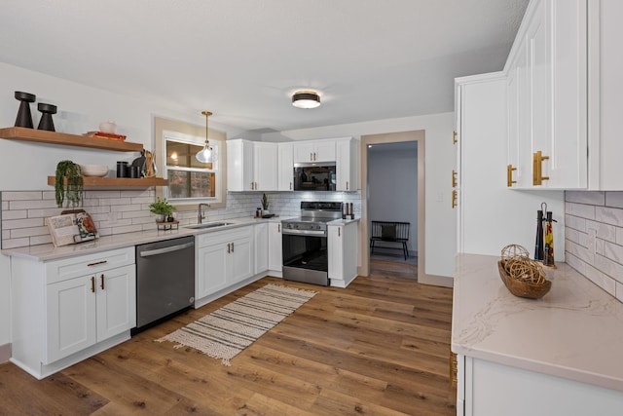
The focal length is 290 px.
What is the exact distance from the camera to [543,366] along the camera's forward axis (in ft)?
2.67

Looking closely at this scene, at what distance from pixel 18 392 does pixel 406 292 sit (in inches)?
147

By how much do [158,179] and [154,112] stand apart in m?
0.88

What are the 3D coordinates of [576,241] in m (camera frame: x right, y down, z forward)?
(1.49, 0.19, 1.66)

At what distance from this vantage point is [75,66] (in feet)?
7.94

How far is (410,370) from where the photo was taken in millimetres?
2180

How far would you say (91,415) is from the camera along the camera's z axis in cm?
176

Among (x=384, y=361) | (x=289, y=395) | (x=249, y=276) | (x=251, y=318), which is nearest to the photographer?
(x=289, y=395)

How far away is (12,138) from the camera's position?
2.32 m

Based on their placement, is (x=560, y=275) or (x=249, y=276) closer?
(x=560, y=275)

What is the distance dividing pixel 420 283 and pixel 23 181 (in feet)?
14.8

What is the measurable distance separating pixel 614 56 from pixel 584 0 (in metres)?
0.21

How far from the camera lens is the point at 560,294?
4.32 feet

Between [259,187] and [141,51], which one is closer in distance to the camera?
[141,51]

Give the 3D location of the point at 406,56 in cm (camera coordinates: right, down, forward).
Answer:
(74, -118, 231)

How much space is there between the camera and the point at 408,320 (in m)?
3.04

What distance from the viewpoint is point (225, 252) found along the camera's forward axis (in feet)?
12.0

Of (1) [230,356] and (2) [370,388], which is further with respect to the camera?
(1) [230,356]

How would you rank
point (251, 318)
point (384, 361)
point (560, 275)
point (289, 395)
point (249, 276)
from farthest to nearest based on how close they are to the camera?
point (249, 276)
point (251, 318)
point (384, 361)
point (289, 395)
point (560, 275)

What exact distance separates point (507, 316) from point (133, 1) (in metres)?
2.36

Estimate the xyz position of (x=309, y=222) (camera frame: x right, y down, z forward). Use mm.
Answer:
(-34, 205, 4133)

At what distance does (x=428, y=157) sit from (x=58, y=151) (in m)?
4.17

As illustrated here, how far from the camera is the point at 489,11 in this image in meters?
1.73
